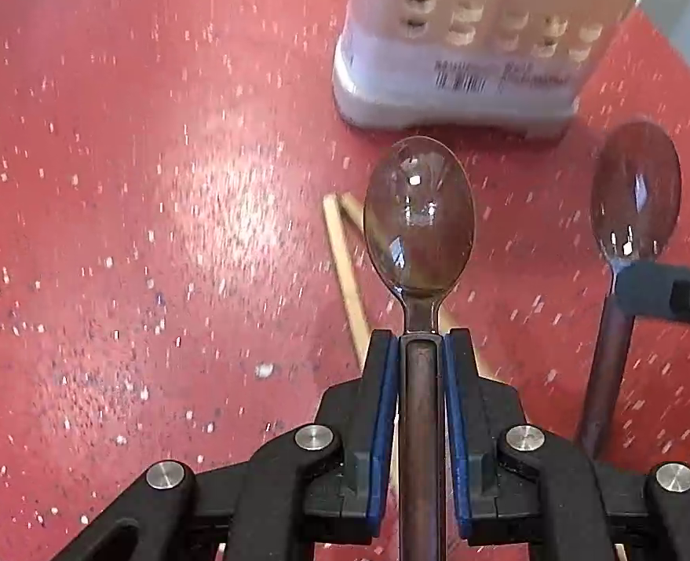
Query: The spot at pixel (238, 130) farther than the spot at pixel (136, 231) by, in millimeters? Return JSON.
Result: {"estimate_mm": 38}
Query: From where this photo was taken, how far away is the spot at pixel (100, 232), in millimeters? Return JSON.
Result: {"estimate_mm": 214}
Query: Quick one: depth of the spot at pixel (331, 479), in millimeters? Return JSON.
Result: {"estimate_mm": 80}
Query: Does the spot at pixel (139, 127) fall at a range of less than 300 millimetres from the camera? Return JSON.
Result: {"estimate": true}
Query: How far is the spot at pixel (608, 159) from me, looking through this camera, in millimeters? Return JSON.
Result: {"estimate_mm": 146}
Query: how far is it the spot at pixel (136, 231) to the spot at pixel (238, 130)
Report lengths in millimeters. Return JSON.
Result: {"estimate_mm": 81}
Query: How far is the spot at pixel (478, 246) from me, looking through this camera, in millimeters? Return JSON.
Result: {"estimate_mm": 231}
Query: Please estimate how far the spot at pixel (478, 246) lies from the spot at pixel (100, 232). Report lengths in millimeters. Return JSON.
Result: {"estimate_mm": 186}
